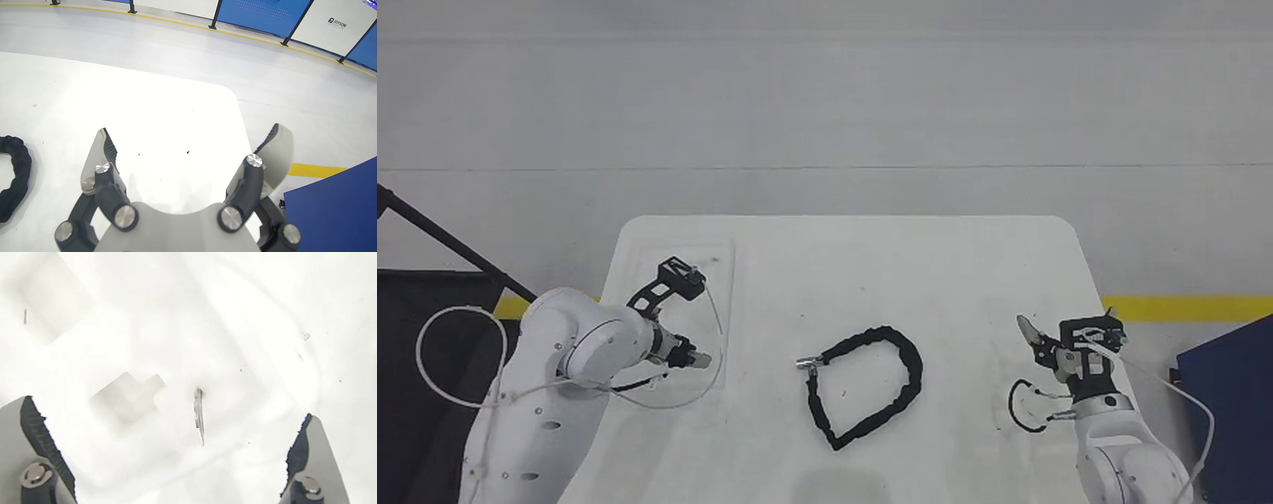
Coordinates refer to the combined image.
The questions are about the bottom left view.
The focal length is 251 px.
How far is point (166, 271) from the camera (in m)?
0.139
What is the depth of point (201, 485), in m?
0.254
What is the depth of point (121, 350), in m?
0.162
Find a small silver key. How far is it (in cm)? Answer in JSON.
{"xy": [199, 415], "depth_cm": 17.0}
